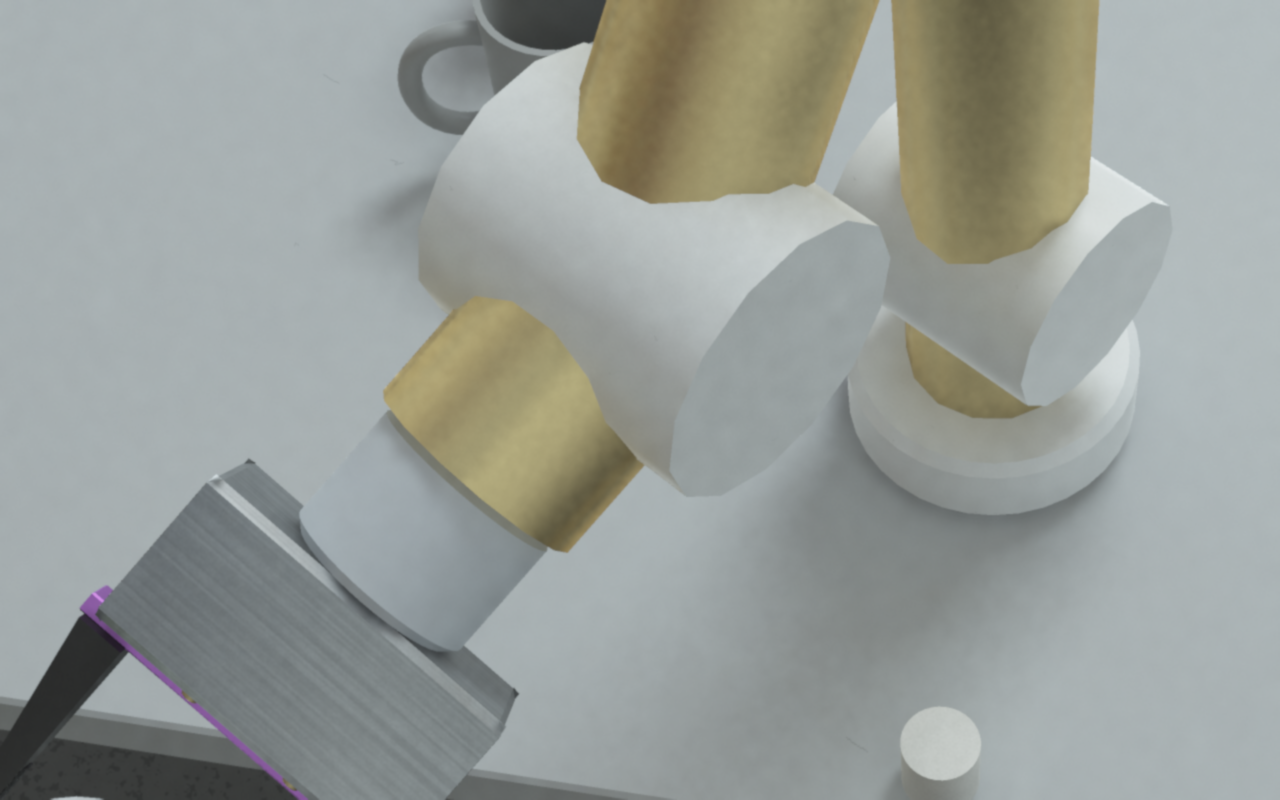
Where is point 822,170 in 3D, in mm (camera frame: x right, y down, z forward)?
(75, -94, 1042)

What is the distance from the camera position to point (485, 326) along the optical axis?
25.01 inches

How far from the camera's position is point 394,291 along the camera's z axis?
1.031 m

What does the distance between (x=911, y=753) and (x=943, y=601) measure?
3.14 inches

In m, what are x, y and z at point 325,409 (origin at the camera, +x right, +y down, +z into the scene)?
(-0.124, 0.004, 1.004)

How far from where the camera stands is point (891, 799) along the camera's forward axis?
89.3 cm

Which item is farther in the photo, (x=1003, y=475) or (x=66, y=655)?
(x=1003, y=475)

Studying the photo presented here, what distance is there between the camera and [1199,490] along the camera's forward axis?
945 mm

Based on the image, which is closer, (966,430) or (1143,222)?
(1143,222)

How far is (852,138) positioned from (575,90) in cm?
42.5

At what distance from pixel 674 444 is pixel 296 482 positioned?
397mm

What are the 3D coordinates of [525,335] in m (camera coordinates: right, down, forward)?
(-0.028, -0.016, 0.630)

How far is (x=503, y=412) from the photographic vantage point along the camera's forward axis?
0.629 metres

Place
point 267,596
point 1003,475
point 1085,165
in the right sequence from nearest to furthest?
point 267,596 < point 1085,165 < point 1003,475

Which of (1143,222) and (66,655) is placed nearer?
(66,655)

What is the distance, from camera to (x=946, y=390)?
3.035ft

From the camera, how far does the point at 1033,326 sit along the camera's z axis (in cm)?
83.9

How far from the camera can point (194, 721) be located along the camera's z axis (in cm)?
93.7

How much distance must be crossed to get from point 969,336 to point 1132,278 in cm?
6.5

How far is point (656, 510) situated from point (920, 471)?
10.3 centimetres

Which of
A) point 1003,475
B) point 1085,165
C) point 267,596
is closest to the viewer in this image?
point 267,596

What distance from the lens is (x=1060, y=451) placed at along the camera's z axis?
921mm

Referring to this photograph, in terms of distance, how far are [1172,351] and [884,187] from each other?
6.91 inches
